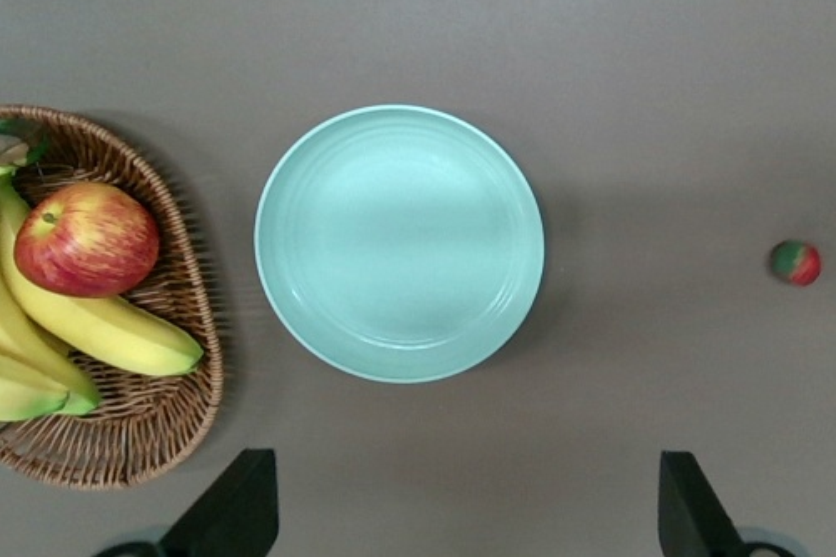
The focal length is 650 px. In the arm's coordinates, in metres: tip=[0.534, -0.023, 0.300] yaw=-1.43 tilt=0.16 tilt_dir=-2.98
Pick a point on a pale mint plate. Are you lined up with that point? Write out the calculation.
Pale mint plate: pixel (399, 225)
Where the gripper would land: (494, 204)
Error right in the image ≈ -0.069 m
Error up in the image ≈ -0.015 m
Image right, in the arm's axes = (cos(yaw), sin(yaw)) = (cos(-1.43), sin(-1.43)) = (0.140, -0.990)
Image up, in the arm's axes = (-sin(yaw), cos(yaw)) = (0.990, 0.140)
Move = error right × image right + error up × image up = -0.069 × (0.140, -0.990) + (-0.015) × (0.990, 0.140) = (-0.025, 0.066) m
Goal = tip + move = (0.534, -0.023) + (-0.025, 0.066) = (0.509, 0.043) m
Distance to move = √((-0.025)² + 0.066²) = 0.071 m
Lined up (within 0.02 m)? 0.071 ≥ 0.02, so no
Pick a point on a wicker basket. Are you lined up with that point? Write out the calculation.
Wicker basket: pixel (147, 422)
Where the gripper would land: (494, 204)
Error right in the image ≈ -0.265 m
Error up in the image ≈ -0.161 m
Image right, in the arm's axes = (cos(yaw), sin(yaw)) = (cos(-1.43), sin(-1.43)) = (0.140, -0.990)
Image up, in the arm's axes = (-sin(yaw), cos(yaw)) = (0.990, 0.140)
Move = error right × image right + error up × image up = -0.265 × (0.140, -0.990) + (-0.161) × (0.990, 0.140) = (-0.196, 0.240) m
Goal = tip + move = (0.534, -0.023) + (-0.196, 0.240) = (0.338, 0.217) m
Distance to move = √((-0.196)² + 0.240²) = 0.310 m
Lined up (within 0.02 m)? 0.310 ≥ 0.02, so no
